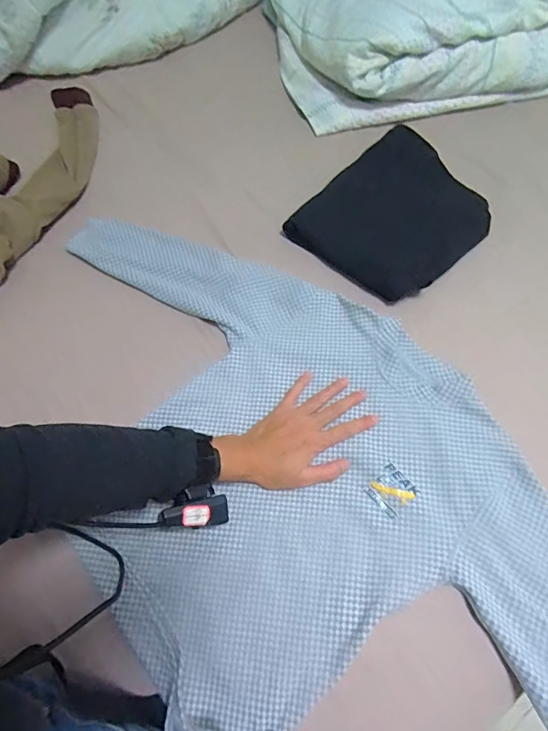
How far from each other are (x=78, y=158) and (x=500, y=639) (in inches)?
34.74

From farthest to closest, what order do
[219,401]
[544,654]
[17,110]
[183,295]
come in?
[17,110]
[183,295]
[219,401]
[544,654]

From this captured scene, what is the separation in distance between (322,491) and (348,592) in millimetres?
104

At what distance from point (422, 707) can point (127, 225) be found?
2.376 ft

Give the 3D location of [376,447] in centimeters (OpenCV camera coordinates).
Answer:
(12.1, 9.7, 50.1)

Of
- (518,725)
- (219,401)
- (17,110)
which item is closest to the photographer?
(219,401)

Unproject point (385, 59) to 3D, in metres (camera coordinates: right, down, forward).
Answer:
(0.173, -0.474, 0.660)

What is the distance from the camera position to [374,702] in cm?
42.2

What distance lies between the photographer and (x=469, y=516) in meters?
0.454

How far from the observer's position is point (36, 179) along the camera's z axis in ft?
2.347

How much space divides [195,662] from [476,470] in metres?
0.358

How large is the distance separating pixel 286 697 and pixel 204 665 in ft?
0.279

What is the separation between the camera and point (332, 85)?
0.726 m

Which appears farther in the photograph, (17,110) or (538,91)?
(17,110)

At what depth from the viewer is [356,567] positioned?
44.9cm

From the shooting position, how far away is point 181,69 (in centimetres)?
90.3

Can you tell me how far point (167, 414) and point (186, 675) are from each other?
0.895 feet

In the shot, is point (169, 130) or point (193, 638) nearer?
point (193, 638)

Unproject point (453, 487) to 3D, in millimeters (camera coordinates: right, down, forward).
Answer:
(198, 134, 469)

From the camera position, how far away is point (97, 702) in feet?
1.310

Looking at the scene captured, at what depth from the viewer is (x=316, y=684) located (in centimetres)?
41.1

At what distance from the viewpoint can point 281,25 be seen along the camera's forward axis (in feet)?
2.740
